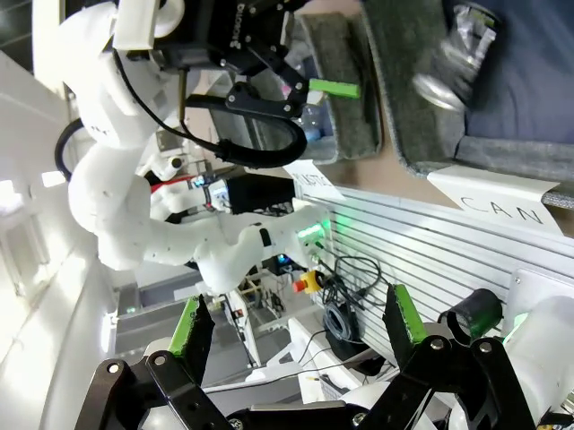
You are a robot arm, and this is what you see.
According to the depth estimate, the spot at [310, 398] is 117.4 centimeters from the camera.
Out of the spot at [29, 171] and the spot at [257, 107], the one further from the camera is the spot at [29, 171].
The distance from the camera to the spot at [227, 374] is 350.2 centimeters.
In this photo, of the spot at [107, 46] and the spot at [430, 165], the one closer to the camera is the spot at [107, 46].
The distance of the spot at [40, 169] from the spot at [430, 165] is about 422.5 centimeters.
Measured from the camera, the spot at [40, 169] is 310.6 centimeters away.
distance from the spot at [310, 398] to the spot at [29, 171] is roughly 354.6 centimeters
